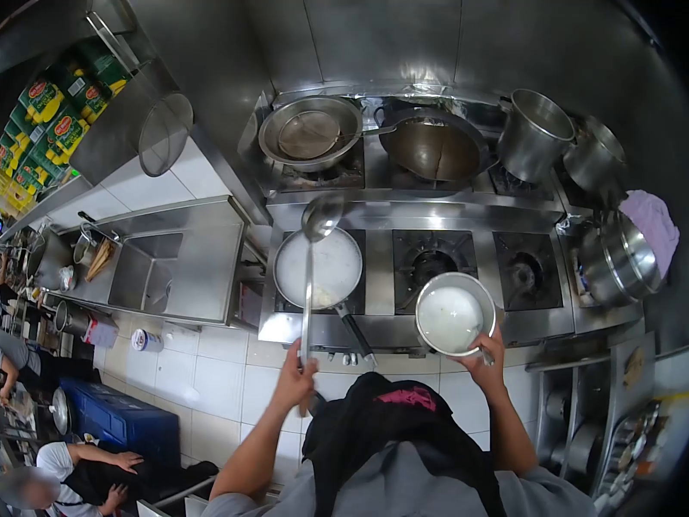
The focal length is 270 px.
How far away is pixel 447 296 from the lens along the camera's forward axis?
56.4 cm

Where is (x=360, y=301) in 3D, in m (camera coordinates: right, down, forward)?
(0.051, 0.134, 0.827)

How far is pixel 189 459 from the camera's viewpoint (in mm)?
1124

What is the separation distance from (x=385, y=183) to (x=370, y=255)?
272 mm

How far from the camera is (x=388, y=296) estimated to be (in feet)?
2.748

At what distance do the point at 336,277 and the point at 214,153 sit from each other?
0.514 m

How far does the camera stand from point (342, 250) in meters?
0.823

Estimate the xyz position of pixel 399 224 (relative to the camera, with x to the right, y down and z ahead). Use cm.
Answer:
(23.6, -14.6, 112.0)

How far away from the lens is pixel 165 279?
1.183 meters

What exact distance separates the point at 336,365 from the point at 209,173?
41.10 inches

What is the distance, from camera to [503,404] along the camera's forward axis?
1.275 ft

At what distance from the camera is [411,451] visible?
0.974 ft

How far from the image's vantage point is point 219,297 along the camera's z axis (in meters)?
0.817

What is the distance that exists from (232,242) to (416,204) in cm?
72.4

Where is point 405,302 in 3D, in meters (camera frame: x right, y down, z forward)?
(0.196, 0.140, 0.827)

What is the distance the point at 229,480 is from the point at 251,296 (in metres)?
1.104

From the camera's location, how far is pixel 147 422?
0.997 meters

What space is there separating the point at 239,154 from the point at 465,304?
0.737 m
